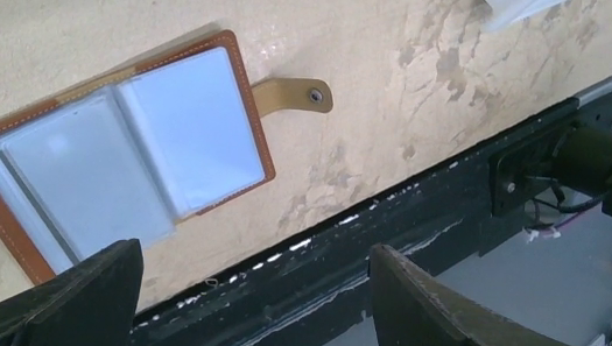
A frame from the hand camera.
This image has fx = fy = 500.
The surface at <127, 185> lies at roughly 27 cm from the camera.
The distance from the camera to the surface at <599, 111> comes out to 53 cm.
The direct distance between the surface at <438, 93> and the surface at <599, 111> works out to 24 cm.
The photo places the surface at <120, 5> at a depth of 25 cm.
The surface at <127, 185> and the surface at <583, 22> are 43 cm apart.
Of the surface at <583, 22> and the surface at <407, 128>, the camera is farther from the surface at <583, 22>.
